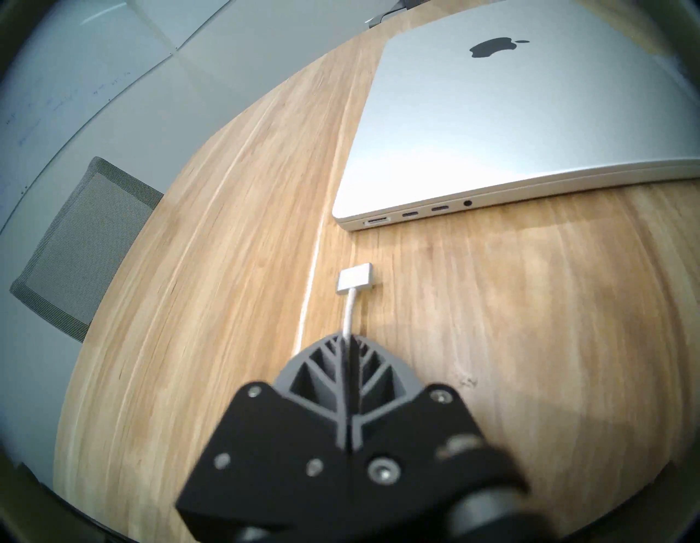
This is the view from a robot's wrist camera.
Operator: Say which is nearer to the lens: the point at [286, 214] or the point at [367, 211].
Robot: The point at [367, 211]
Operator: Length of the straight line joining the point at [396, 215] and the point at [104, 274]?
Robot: 32.0 in
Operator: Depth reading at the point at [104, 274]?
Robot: 23.9 in
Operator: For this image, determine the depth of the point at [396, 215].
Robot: 5.4 in
